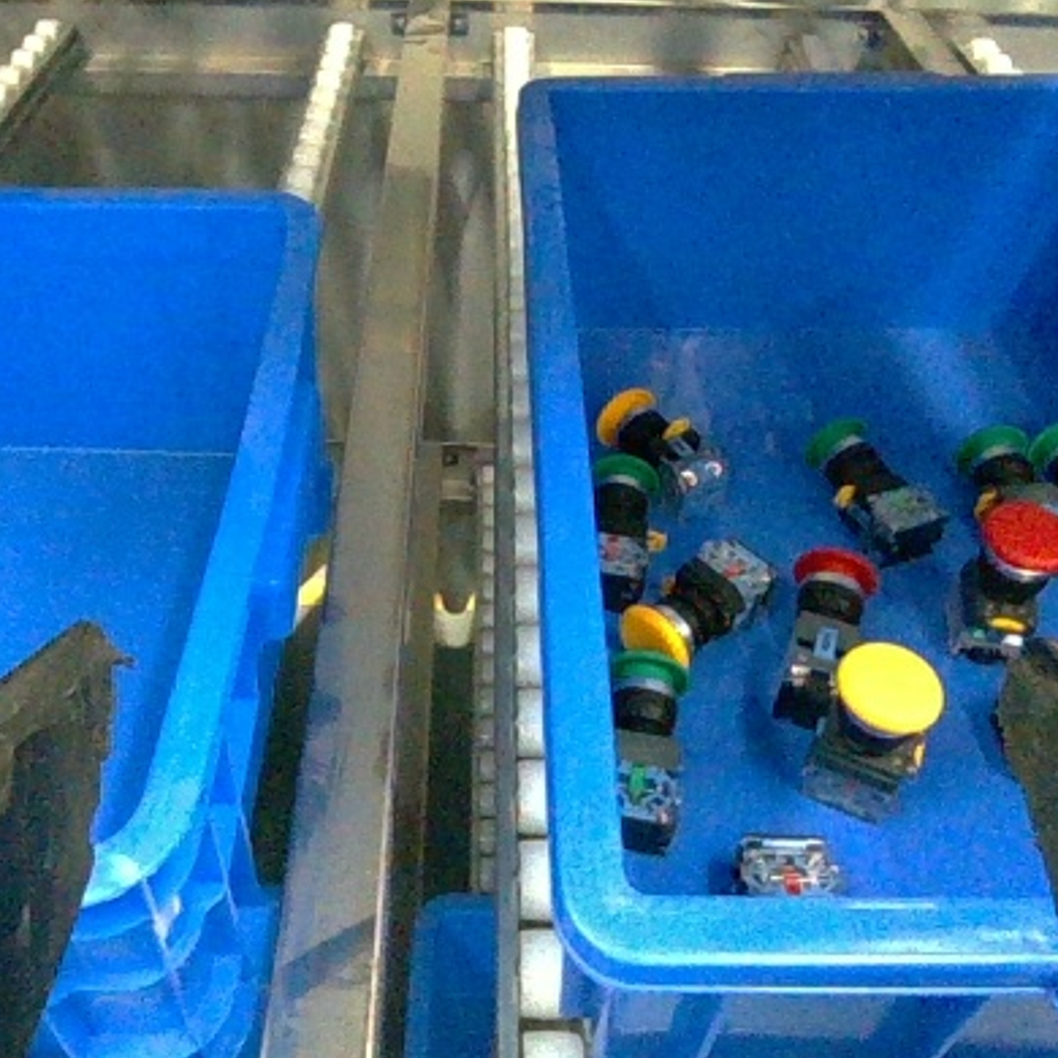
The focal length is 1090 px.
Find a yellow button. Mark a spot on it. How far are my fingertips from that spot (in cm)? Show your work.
Where the fingertips would meet: at (538, 651), depth ≈ 10.2 cm
Yellow button: at (891, 693), depth ≈ 41.8 cm
Forward = object depth − fingertip depth = 41.8 − 10.2 = 31.6 cm
Right of the fingertips ≈ 16.4 cm
Down from the fingertips ≈ 8.3 cm
Distance = √(forward² + right² + down²) = √(31.6² + 16.4² + 8.3²) = 36.6 cm
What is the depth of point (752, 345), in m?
0.713
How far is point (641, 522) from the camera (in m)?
0.567
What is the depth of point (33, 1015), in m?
0.085
